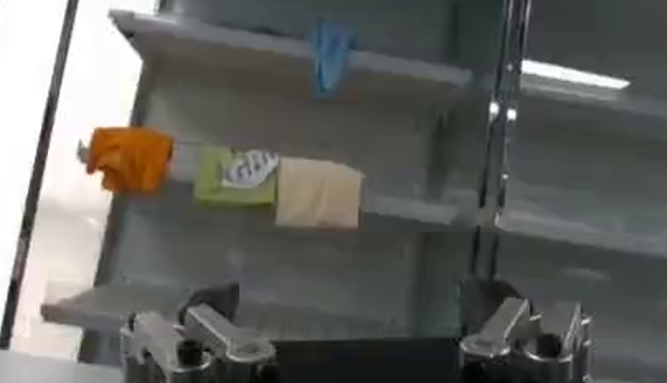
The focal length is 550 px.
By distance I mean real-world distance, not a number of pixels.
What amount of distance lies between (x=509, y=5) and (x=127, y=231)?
1.197 m

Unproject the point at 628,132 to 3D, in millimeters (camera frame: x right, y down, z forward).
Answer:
(750, -149, 1376)

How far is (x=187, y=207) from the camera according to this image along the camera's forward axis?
161.3 cm

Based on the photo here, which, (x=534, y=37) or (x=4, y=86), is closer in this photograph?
(x=534, y=37)

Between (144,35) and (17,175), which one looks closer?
(144,35)

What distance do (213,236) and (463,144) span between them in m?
0.761

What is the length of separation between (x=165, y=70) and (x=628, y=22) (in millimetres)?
1282

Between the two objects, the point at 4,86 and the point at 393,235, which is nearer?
the point at 393,235

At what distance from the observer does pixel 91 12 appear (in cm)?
125.5

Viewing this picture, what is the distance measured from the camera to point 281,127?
1649 mm

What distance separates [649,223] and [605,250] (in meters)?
0.199

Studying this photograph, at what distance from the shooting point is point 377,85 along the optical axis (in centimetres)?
139.7

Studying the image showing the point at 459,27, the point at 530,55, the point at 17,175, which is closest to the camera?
the point at 530,55

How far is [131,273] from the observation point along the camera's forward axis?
160.4 centimetres

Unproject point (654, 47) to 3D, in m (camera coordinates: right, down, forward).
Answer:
(0.818, -0.368, 1.368)

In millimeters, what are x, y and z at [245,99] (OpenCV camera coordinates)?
(-267, -277, 1652)

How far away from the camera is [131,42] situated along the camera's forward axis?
4.730ft

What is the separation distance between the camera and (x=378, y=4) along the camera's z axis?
5.521ft

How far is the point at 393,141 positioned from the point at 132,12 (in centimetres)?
79.9

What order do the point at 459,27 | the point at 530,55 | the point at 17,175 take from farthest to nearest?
the point at 17,175
the point at 459,27
the point at 530,55

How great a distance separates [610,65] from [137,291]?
1.366 m

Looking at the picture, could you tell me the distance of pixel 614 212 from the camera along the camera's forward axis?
4.680ft

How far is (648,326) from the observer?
1516 mm
